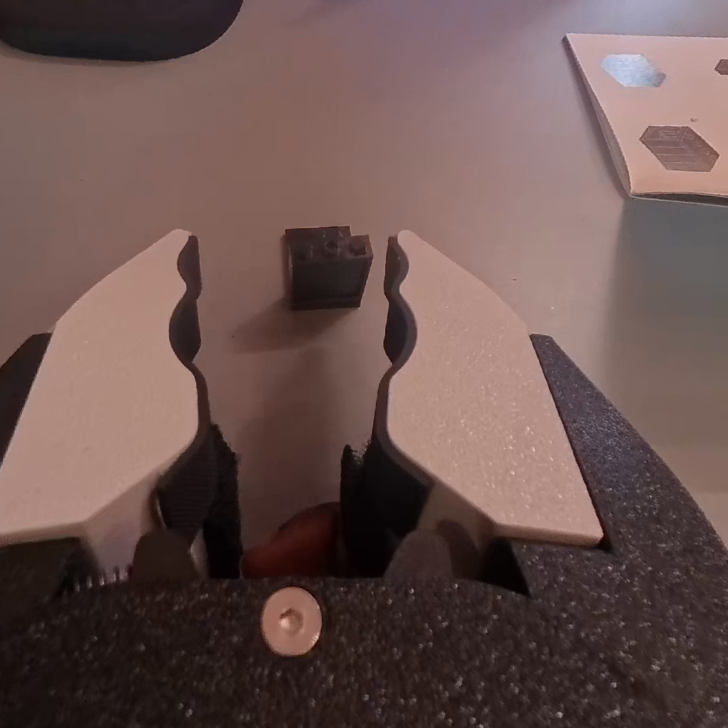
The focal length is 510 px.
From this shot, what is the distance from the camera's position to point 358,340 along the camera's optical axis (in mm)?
173

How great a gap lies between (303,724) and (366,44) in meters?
0.254

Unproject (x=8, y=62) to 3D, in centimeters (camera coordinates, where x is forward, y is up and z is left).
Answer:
(19.2, 13.7, 16.3)

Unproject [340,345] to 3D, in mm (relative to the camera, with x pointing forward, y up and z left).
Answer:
(171, 9, 9)

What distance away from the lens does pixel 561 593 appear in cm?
6.5

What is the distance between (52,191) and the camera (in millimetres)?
174

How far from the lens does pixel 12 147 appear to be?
0.584ft

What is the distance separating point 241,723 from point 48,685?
0.018 m

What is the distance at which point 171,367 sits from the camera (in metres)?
0.083

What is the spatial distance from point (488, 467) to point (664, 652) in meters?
0.024

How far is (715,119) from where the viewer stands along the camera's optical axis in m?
0.226

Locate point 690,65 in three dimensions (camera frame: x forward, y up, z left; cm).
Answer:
(24.1, 14.5, -15.3)

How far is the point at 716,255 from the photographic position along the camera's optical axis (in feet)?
0.670

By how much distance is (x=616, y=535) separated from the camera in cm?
7.2

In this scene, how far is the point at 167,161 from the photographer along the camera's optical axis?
0.186 meters
